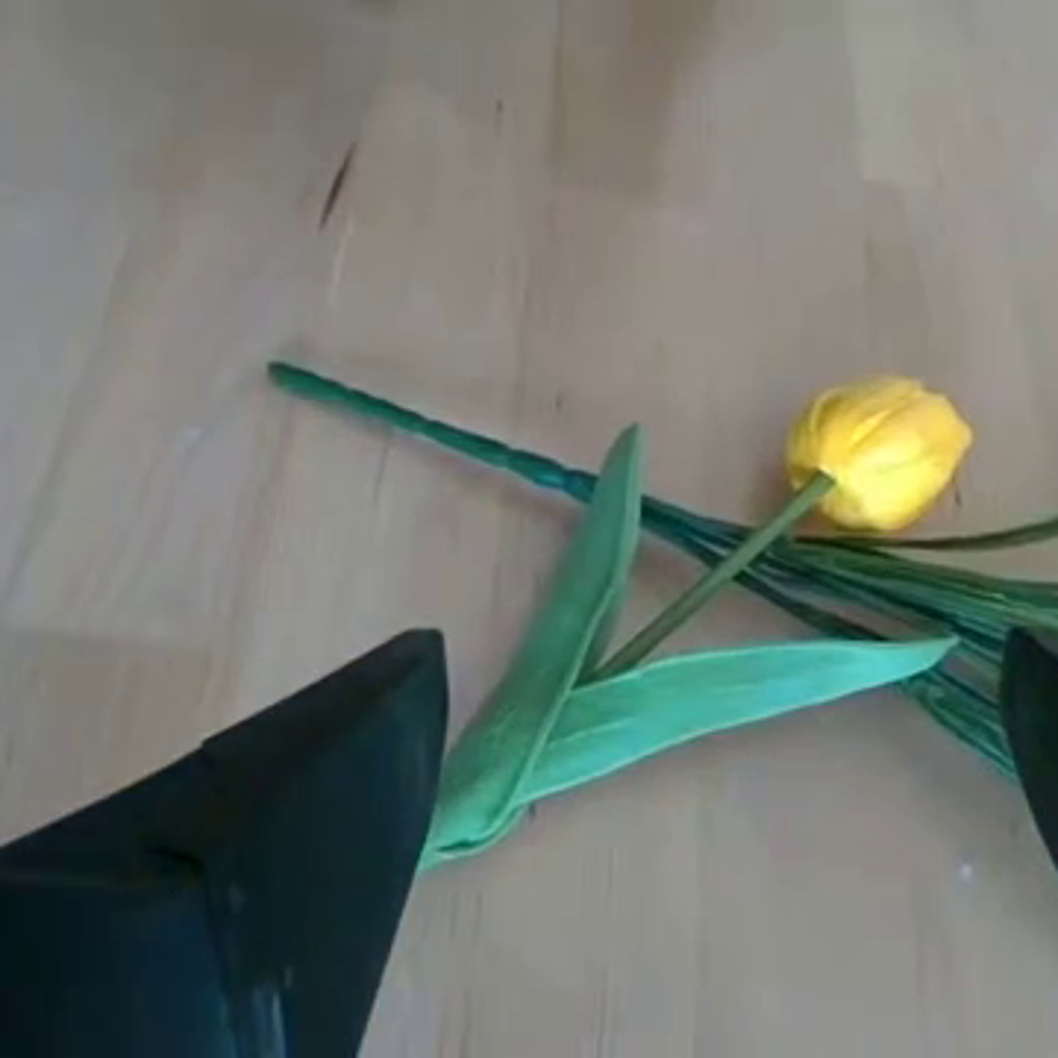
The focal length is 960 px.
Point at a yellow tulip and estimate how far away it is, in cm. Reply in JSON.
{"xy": [883, 436], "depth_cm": 20.4}
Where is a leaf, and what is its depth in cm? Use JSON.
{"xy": [498, 747], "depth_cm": 17.1}
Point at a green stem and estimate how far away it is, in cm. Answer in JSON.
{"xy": [689, 603], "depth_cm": 19.1}
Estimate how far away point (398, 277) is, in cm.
23.3
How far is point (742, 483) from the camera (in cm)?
22.8
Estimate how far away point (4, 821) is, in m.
0.17
